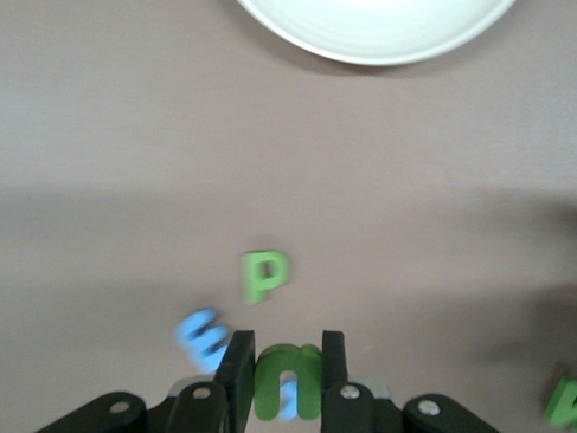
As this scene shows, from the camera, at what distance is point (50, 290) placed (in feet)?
0.98

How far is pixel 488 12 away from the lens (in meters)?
0.25

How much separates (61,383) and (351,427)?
0.877ft

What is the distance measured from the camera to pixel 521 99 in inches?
10.83

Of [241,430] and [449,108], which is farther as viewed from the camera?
[449,108]

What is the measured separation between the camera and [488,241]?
285mm

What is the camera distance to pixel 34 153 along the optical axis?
0.29 metres

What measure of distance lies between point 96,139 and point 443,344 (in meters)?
0.26

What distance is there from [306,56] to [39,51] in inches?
6.46

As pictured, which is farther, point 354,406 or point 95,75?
point 95,75

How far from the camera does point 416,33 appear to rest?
10.24 inches

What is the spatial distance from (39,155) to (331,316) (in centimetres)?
20.9

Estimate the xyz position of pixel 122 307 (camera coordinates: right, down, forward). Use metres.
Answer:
(-0.105, 0.057, 0.299)

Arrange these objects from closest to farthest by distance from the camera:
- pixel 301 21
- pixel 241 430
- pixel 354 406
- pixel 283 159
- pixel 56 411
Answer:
pixel 354 406, pixel 241 430, pixel 301 21, pixel 283 159, pixel 56 411

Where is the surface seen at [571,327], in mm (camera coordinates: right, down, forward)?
(183, 72, 287)

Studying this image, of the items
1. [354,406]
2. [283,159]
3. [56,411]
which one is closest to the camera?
[354,406]

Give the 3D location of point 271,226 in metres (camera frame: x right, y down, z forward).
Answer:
(-0.010, 0.006, 0.290)

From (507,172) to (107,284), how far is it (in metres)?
0.26

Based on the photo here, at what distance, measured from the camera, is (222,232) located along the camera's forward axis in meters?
0.29

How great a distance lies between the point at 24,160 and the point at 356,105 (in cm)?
20.9

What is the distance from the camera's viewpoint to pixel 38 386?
30.7 cm

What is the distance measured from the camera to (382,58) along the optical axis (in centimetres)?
25.1
